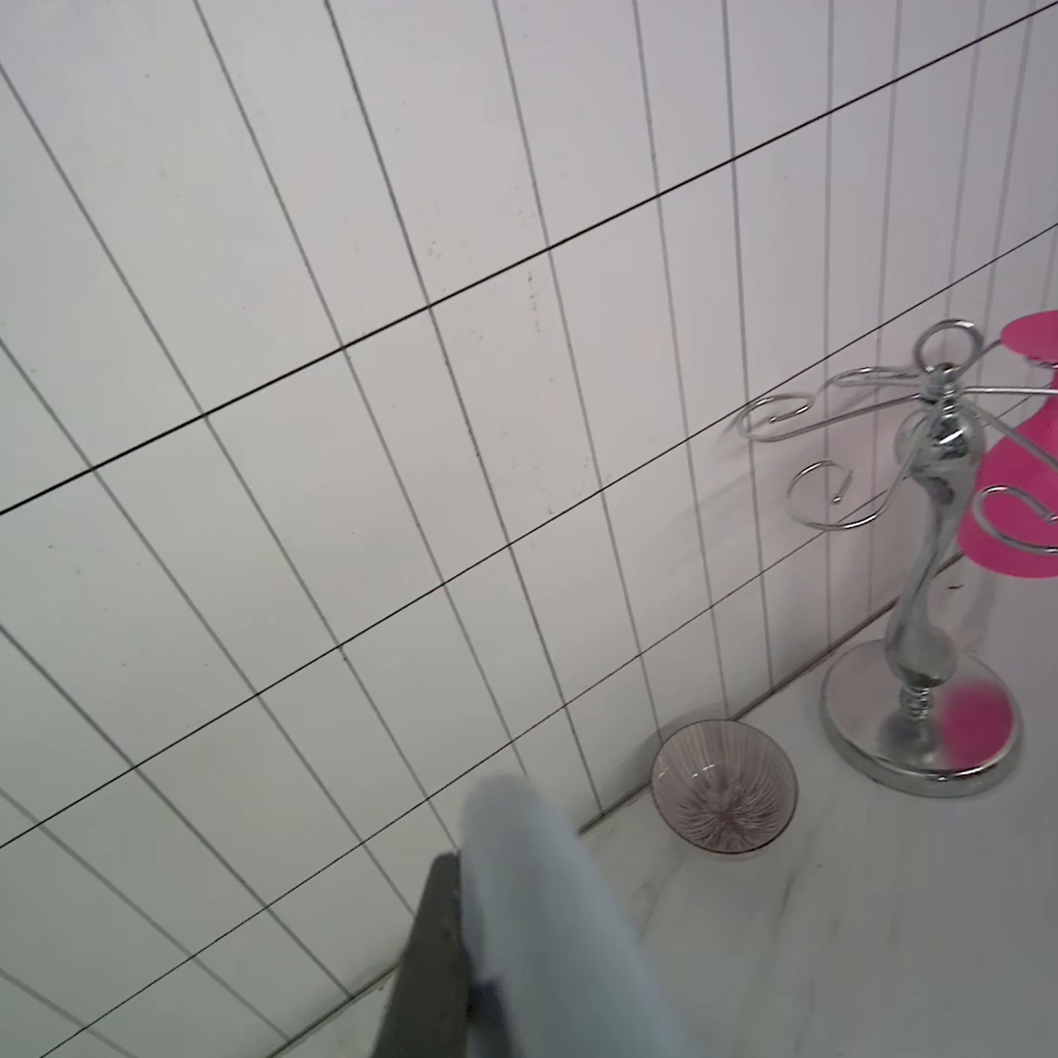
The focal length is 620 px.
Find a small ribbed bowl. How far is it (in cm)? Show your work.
Pixel: (720, 785)
Endpoints: (694, 845), (754, 727)
Size in pixels = sqrt((754 - 694)^2 + (845 - 727)^2) = 132 px
Actual size ≈ 10.4 cm
Distance from the camera = focal length * actual size / size in pixels = 620 * 10.4 / 132 = 48.8 cm
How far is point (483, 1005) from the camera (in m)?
0.070
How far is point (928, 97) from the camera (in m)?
0.423
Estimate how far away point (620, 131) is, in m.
0.345
